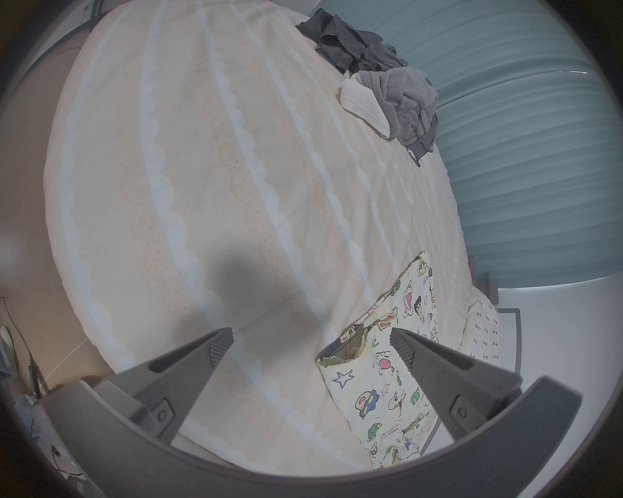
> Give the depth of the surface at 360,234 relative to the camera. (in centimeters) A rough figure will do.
21cm from the camera.
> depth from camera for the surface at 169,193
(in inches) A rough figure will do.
I'd say 4in.
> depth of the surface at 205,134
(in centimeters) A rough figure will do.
11cm, roughly.
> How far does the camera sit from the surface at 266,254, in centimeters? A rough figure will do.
The camera is 13cm from the surface at 266,254.
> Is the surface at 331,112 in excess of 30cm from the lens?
No
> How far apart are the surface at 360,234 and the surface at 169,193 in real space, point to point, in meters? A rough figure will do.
About 0.20m apart.
